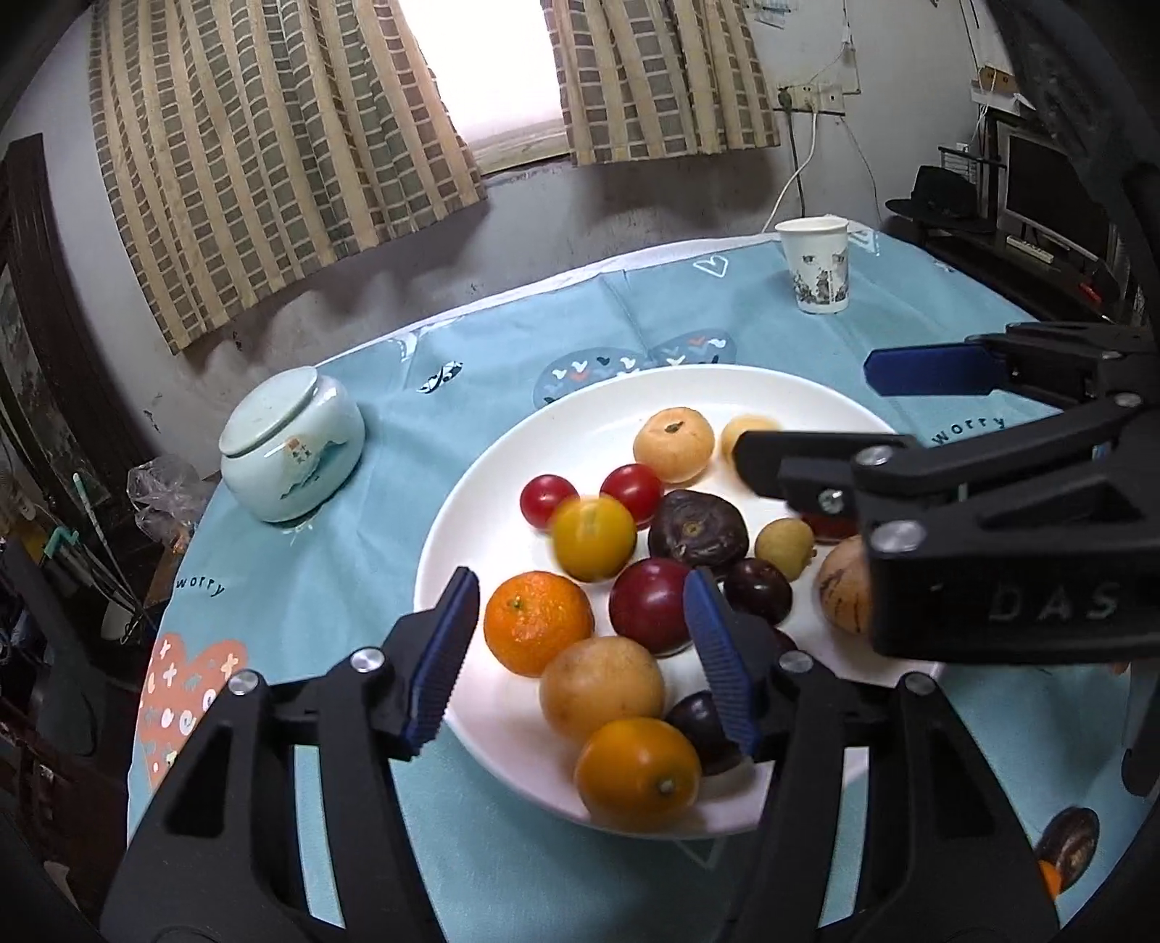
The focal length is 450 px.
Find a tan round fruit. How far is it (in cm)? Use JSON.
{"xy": [675, 445], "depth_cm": 22.7}
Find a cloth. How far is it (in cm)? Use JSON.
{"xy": [327, 552], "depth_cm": 26.3}
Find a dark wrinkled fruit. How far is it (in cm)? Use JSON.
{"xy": [698, 534], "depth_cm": 18.8}
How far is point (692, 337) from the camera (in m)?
0.359
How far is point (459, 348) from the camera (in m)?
0.434
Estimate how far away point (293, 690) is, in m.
0.069
